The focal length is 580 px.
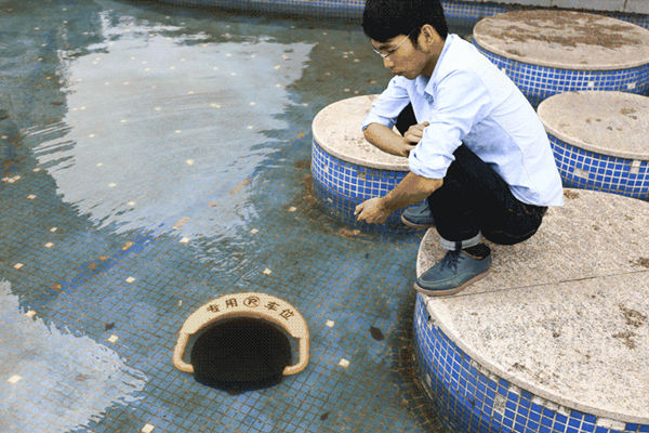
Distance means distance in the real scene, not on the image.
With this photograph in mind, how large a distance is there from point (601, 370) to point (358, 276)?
1712mm

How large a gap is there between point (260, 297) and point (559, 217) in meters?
1.90

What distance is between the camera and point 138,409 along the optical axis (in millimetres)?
3000

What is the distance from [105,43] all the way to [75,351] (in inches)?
227

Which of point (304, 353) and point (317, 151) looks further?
point (317, 151)

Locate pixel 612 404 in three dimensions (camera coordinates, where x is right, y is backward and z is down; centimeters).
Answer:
(115, -232, 75)

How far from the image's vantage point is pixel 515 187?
2.73 meters

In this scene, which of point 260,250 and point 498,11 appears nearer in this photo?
point 260,250

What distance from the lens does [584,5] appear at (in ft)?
27.4

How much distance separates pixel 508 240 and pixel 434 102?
868mm

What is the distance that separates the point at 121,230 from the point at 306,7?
598 cm

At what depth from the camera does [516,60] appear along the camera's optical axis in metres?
6.02

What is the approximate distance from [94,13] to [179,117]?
4363mm

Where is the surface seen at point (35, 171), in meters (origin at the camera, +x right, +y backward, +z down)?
(-2.51, -5.02, -0.39)

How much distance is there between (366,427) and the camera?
2908 millimetres

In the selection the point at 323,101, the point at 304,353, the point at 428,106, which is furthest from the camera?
the point at 323,101

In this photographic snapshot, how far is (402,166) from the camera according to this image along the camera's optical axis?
403 centimetres

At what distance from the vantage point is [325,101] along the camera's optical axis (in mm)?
6266

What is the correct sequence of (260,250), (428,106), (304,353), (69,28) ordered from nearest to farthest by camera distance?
(428,106), (304,353), (260,250), (69,28)

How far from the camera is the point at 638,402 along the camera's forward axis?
234 cm

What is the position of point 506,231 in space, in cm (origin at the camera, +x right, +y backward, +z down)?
(90, -286, 7)

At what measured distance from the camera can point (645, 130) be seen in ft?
14.7
